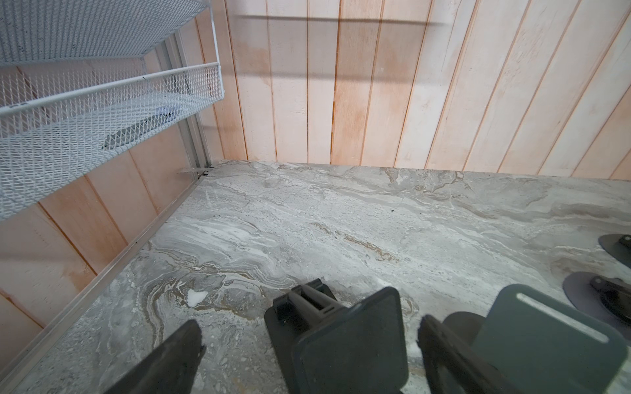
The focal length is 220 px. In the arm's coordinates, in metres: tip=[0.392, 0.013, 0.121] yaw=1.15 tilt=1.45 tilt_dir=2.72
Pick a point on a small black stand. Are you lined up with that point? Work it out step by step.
Small black stand: at (340, 340)
Going straight down, the gripper lands at: (310, 343)
Gap right in the picture ≈ 0.015 m
Gap up in the picture ≈ 0.005 m
Picture right, in the arm's axes = (cos(yaw), sin(yaw)) = (cos(1.15), sin(1.15)) = (0.408, 0.913)
Picture up, in the arm's axes = (-sin(yaw), cos(yaw)) = (-0.913, 0.408)
Move = gap right × picture right + gap up × picture up = 0.015 × (0.408, 0.913) + 0.005 × (-0.913, 0.408) = (0.002, 0.016) m
New position = tip + move = (0.392, 0.013) + (0.002, 0.016) = (0.394, 0.029) m
Distance to move = √(0.002² + 0.016²) = 0.016 m
Lined up (within 0.02 m)? 0.016 < 0.02, so yes
